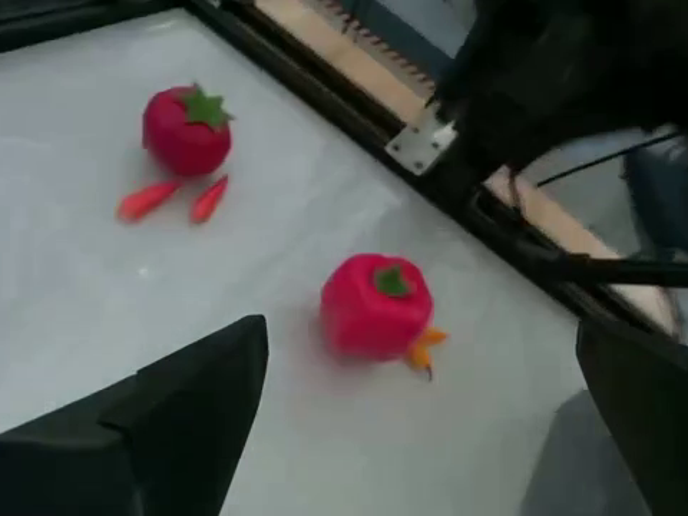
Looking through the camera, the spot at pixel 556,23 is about 246 mm away.
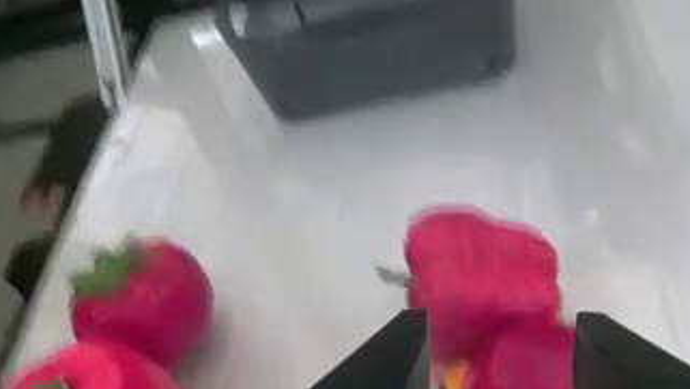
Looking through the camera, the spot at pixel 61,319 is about 441 mm away.
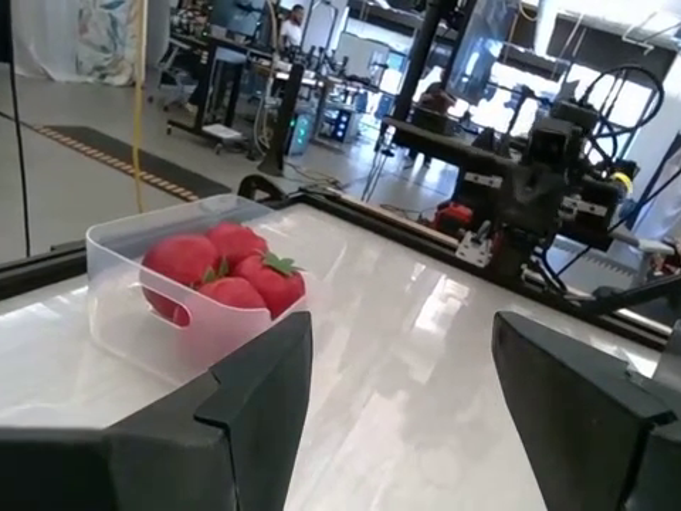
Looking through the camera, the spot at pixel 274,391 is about 78 mm away.
